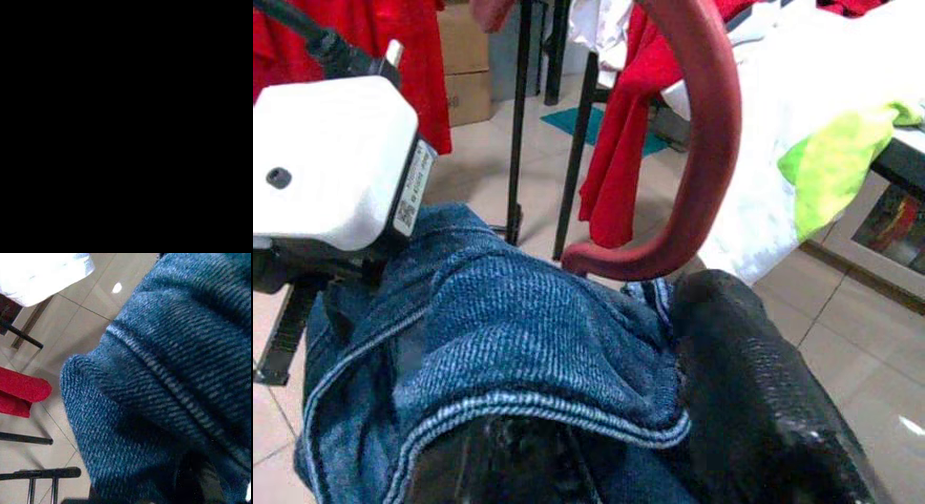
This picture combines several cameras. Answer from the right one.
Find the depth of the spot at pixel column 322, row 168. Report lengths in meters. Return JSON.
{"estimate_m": 0.100}
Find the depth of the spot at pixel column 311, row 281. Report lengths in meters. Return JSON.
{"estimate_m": 0.160}
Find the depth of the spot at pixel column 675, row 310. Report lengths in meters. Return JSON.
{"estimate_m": 0.087}
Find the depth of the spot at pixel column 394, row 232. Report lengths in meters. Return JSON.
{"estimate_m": 0.112}
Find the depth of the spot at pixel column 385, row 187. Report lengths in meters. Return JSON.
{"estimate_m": 0.105}
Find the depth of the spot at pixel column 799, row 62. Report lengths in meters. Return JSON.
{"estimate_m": 0.295}
